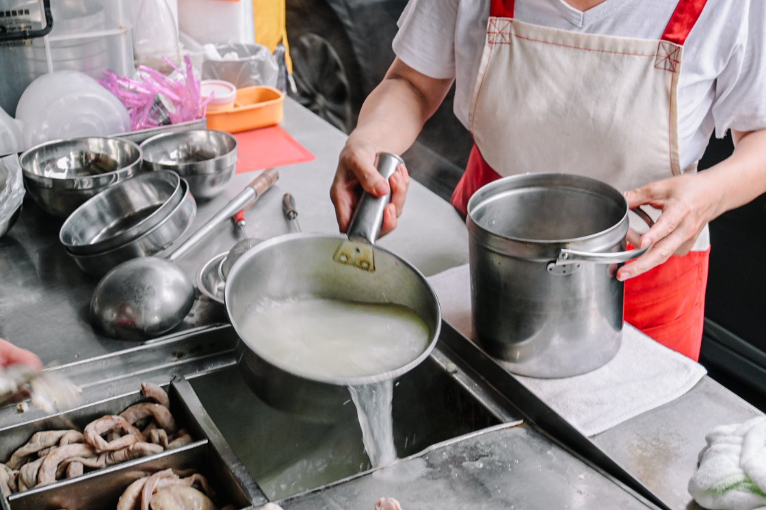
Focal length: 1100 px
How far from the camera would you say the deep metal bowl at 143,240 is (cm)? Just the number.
151.2
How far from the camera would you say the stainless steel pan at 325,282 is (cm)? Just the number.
136.3
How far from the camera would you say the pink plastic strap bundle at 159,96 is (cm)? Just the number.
195.6
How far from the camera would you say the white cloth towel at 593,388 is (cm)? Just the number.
132.0
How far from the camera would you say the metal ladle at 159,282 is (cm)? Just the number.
141.7
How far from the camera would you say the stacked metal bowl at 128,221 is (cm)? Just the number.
163.9
